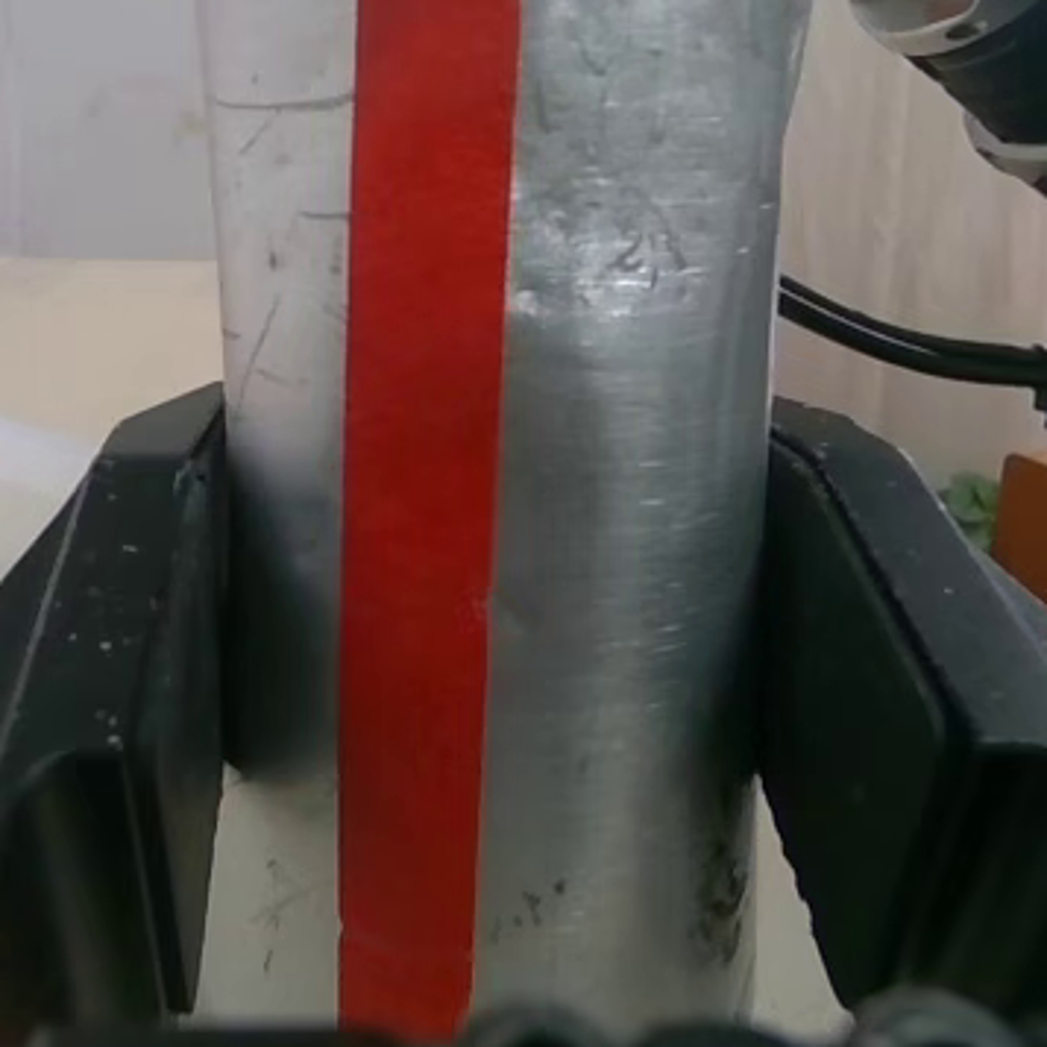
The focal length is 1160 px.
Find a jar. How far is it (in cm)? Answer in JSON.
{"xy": [488, 382], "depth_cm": 6.9}
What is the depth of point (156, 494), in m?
0.077
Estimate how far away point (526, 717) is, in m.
0.074
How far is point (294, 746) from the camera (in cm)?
8.1
